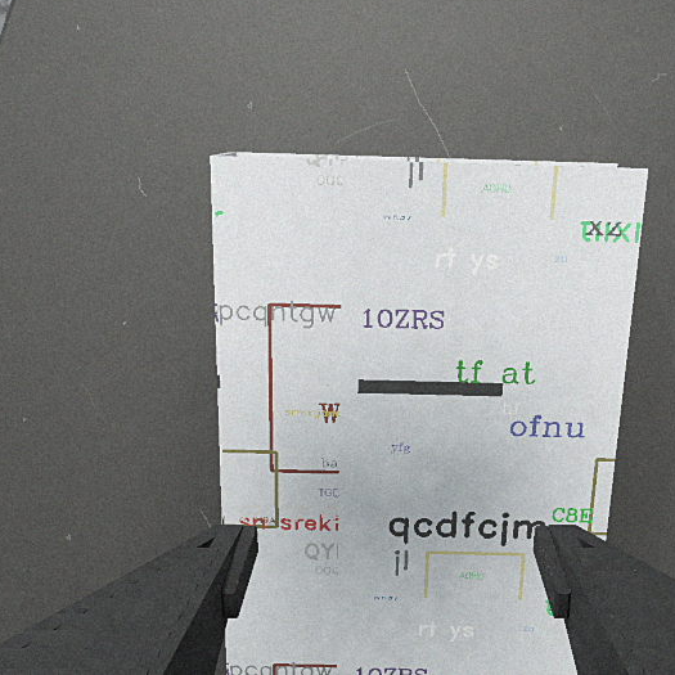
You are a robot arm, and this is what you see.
Operator: how far left right up down to get on pixel 333,347
Robot: left by 1.7 cm; up by 0.1 cm
Operator: how far ahead of the gripper tips is the book at 415,400 along its axis
Robot: 9.6 cm
Operator: Advance the TCP 6 cm along its approach direction: would it remain short of pixel 333,347?
Robot: yes
Operator: Looking at this frame, how far are the fingertips from pixel 292,603?
Robot: 12.8 cm
Operator: Which ways, and how much each, should the gripper shift so its fingertips land on pixel 583,284?
Robot: right by 5.2 cm; up by 1.9 cm; forward by 9.7 cm
Operator: Is the closest approach of the TCP's axis to the book at 415,400 within 4 cm?
Robot: yes
